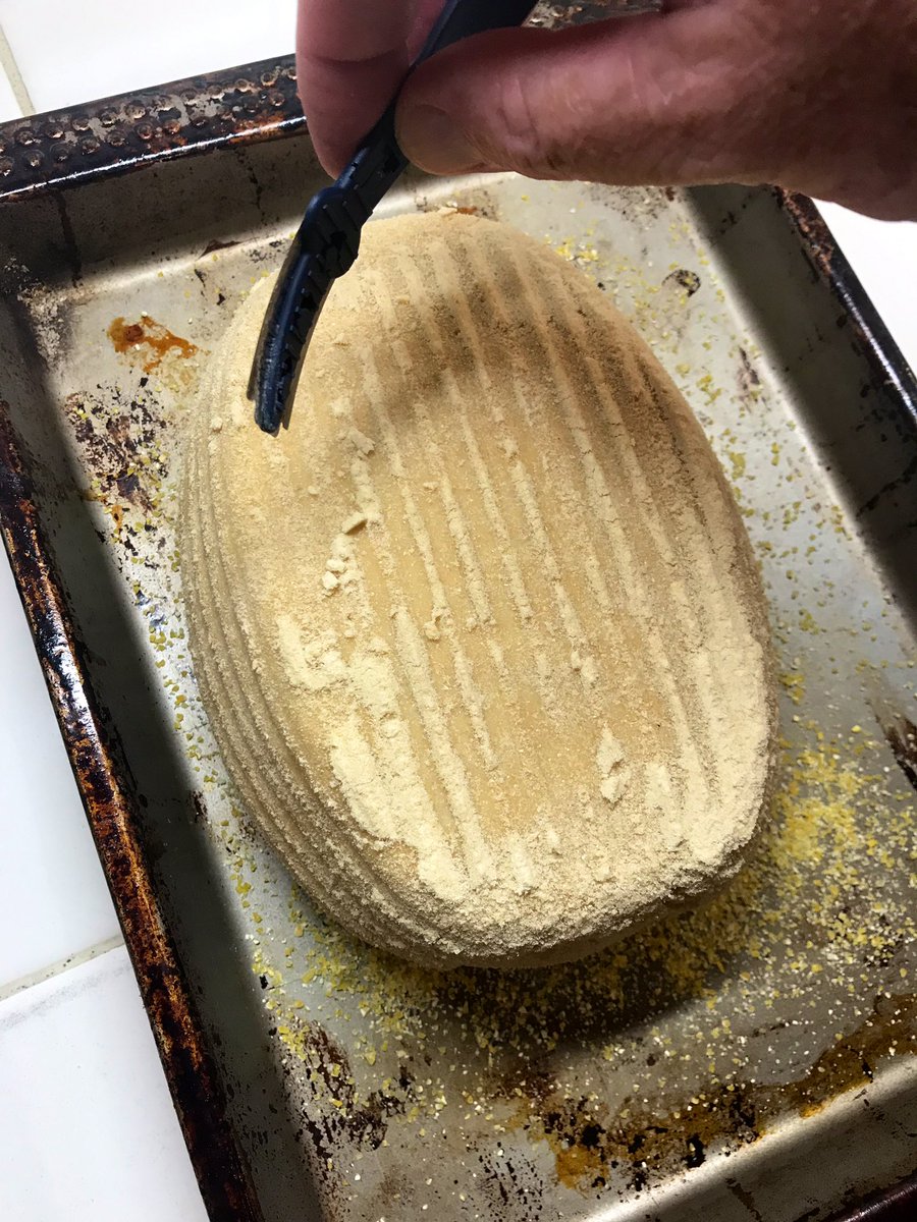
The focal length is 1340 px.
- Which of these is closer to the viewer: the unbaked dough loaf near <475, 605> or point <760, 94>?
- point <760, 94>
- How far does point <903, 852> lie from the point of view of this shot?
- approx. 0.462 m
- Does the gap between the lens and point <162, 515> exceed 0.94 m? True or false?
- false
